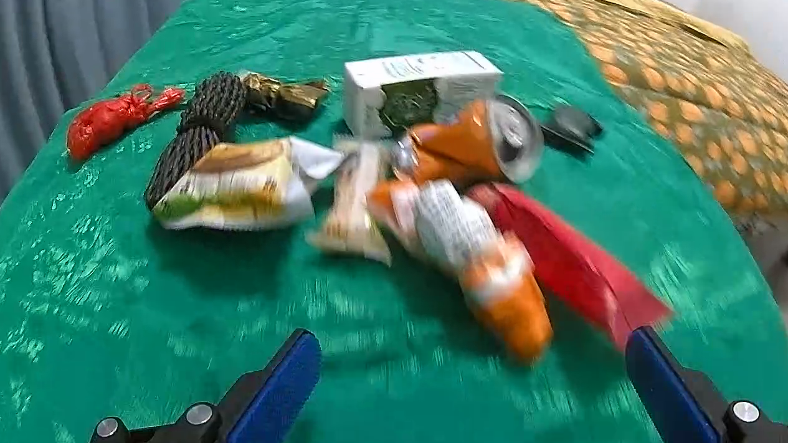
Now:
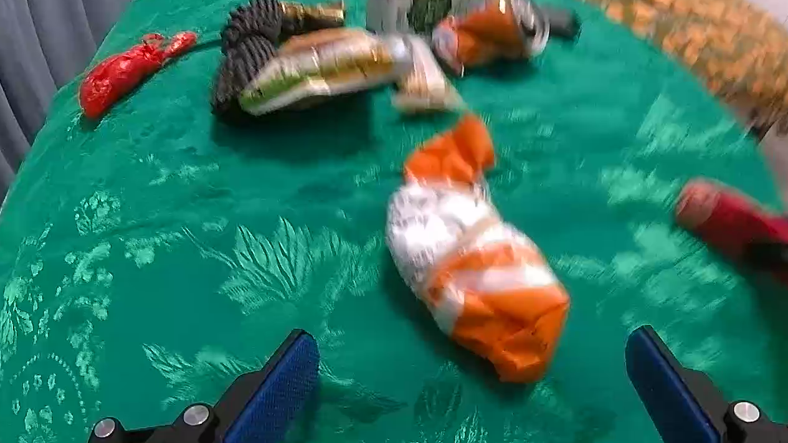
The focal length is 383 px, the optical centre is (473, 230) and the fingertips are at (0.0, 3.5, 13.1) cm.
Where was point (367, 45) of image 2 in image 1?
[265, 179]
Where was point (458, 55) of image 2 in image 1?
[417, 176]
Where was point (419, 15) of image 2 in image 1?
[395, 113]
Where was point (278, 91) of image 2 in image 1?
[182, 211]
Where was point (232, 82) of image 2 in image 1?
[159, 181]
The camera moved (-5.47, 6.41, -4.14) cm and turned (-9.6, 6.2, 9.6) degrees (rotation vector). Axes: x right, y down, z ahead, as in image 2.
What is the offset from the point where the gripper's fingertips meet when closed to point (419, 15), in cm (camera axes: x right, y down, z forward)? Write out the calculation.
In image 1: (395, 113)
Lens distortion: noticeable, but triangulation still works here
With the camera's turn undone = (395, 113) rotated by (9.6, -6.2, -9.6) degrees = (318, 54)
Parallax in x = 318 - 419 = -101 px
Pixels from centre = 318 - 473 = -155 px
Depth = (focal length · move right - pixels from centre · move ahead) / parallax = (383 · (-5.47) - (-155) · (-4.14)) / (-101) = (-2095.01 - 641.7) / (-101) = -2736.71 / (-101) = 27.1 cm
Right of the camera ≈ -4.3 cm
Down from the camera ≈ -17.2 cm
From the fingertips = (right, down, depth) - fingertips = (-4.3, -17.2, 27.1) - (0.0, 3.5, 13.1) = (-4.3, -20.7, 14.0) cm
Between the fingers? no
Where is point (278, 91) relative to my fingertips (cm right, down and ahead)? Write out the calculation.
In image 1: (182, 211)
Lens distortion: too large to triangulate
Depth ≈ 16.7 cm
Right of the camera ≈ -9.9 cm
Down from the camera ≈ -7.1 cm
From the fingertips = (right, down, depth) - fingertips = (-9.9, -7.1, 16.7) - (0.0, 3.5, 13.1) = (-9.9, -10.6, 3.6) cm
Between the fingers? no
